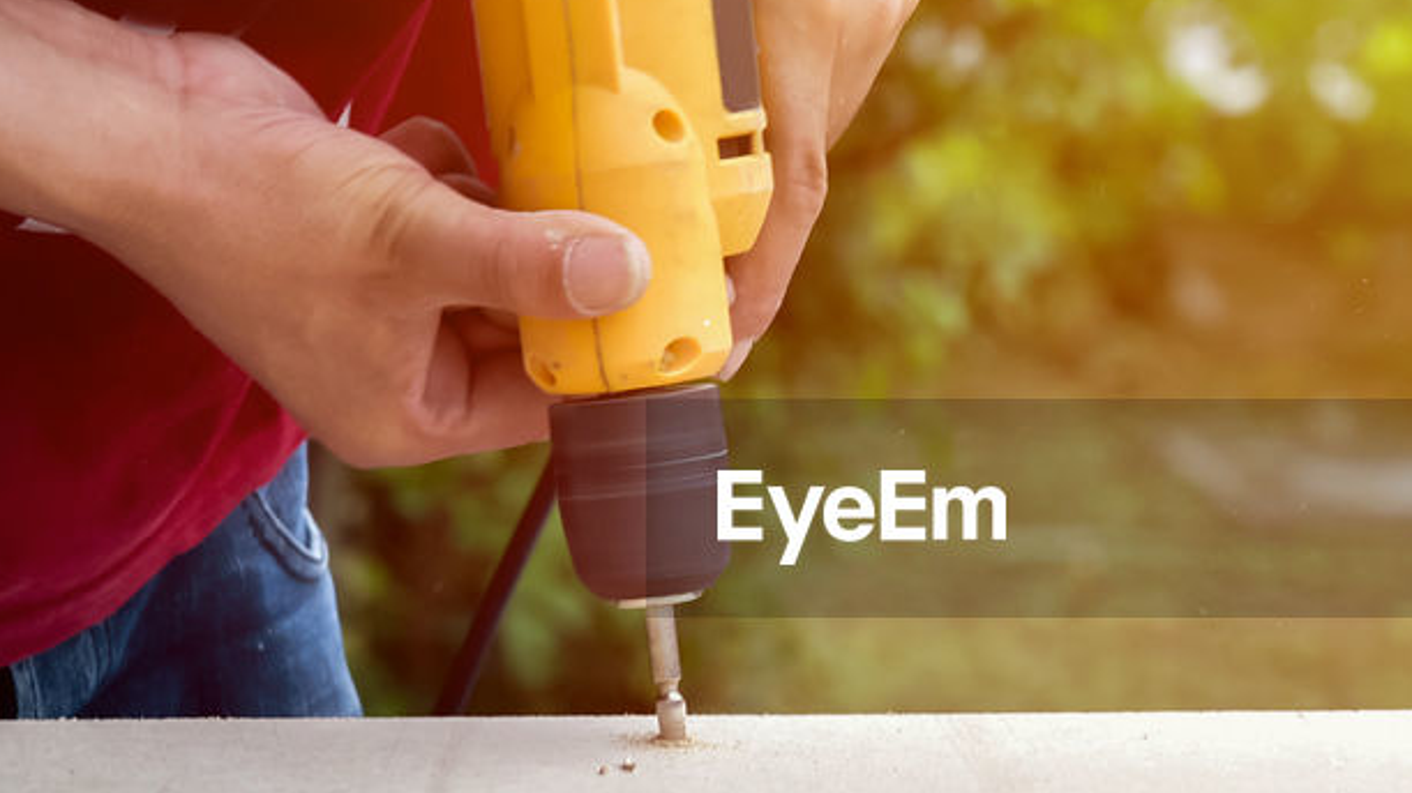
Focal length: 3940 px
**I'm about to grab the drill chuck. How wide is it? Use a full sentence.**
The drill chuck is approximately 1.7 inches in width.

**How far off is the cordless drill at (624,125) from the drill chuck at (642,489)? Use a full sentence.**
A straight line from the drill chuck at (642,489) to the cordless drill at (624,125) would be 3.7 inches long.

**What's the camera depth reading for the drill chuck? Use a full sentence.**
The depth of the drill chuck is 40.3 inches.

